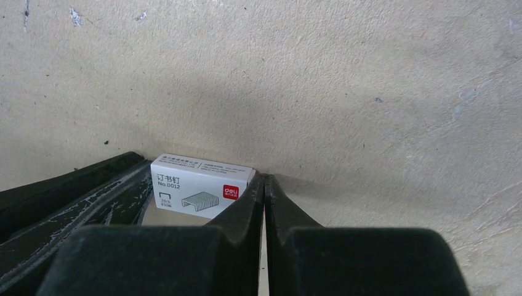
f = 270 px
Q: How far into the scene is the small white staple box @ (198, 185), counting from the camera? In centimeters, please. Round it.
A: 14 cm
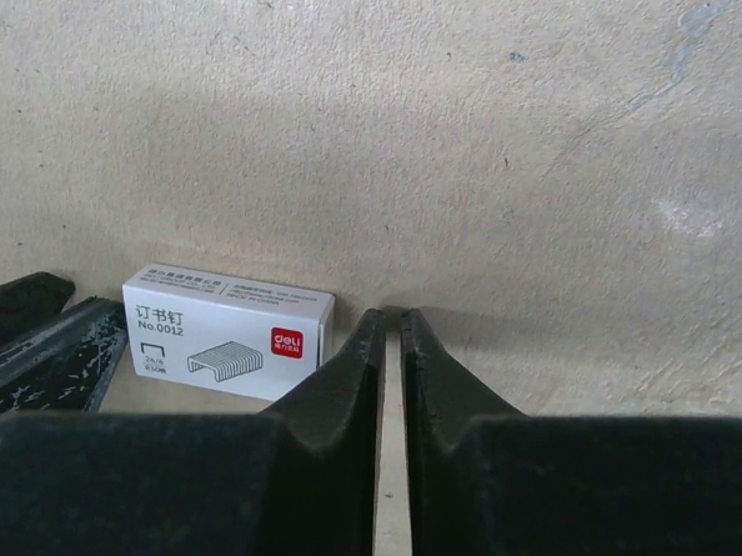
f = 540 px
Q: How far into the scene is the small white staple box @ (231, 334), counting from the camera? In centimeters, please. Round it.
A: 14 cm
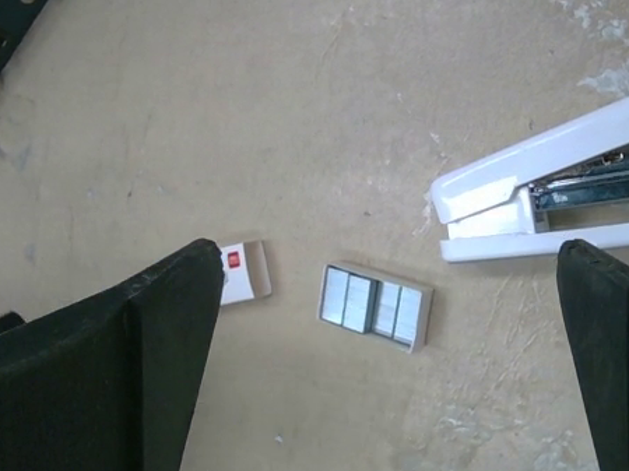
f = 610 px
Q: How far into the scene is the curved white plastic stapler, counting from the camera? In centimeters, please. Round it.
A: 23 cm
